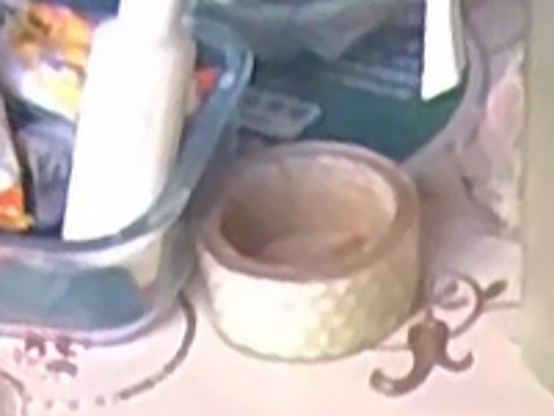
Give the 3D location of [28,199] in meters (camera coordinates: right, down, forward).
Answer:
(-0.096, -0.003, 0.612)

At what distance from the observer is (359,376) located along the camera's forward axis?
58.2cm

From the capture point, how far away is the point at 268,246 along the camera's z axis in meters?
0.637

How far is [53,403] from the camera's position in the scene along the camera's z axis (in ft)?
1.925

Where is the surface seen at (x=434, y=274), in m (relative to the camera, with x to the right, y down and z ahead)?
(0.063, 0.026, 0.631)

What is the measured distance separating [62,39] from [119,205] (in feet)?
0.296

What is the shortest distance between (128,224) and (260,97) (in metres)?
0.160

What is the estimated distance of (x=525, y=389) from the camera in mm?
571

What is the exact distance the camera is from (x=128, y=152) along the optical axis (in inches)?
22.60

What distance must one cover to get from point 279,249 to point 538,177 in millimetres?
145

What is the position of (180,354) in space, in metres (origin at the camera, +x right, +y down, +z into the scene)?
(-0.037, 0.056, 0.605)

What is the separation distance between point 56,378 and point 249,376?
0.074 m

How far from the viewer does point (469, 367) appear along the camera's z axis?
58.5 centimetres

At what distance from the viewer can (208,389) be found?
587 millimetres

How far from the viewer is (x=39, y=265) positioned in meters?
0.600

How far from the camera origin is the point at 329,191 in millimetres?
651

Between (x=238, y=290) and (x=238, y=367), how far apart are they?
0.029 m
